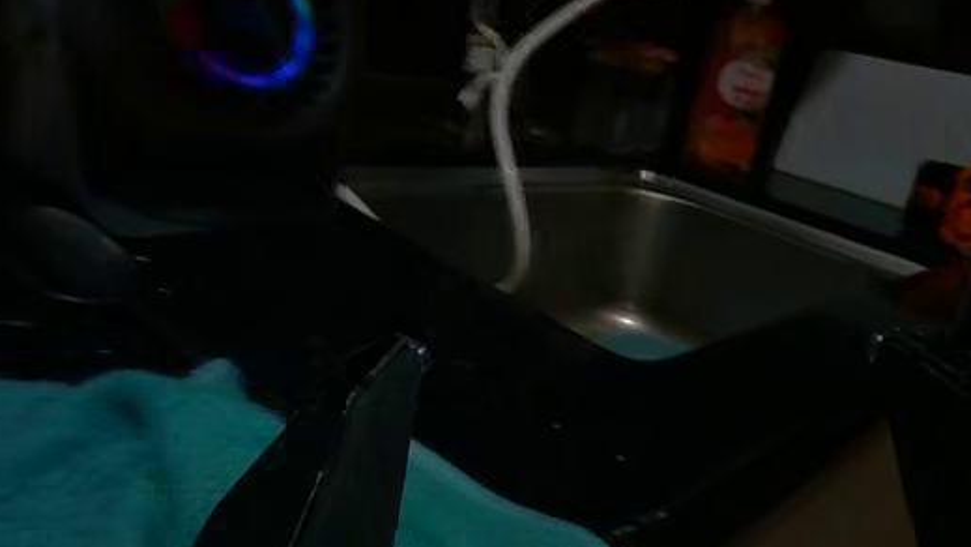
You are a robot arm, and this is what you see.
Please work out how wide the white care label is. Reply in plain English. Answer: The real-world width of the white care label is close to 3 inches.
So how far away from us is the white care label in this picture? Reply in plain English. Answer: The range from the camera to the white care label is 36 inches.
